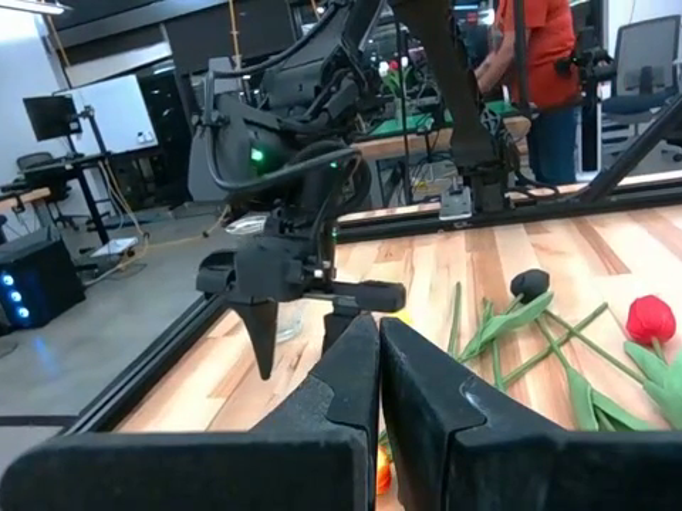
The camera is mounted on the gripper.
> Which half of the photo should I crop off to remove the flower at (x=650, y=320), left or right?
right
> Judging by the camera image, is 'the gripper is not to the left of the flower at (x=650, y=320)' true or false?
false
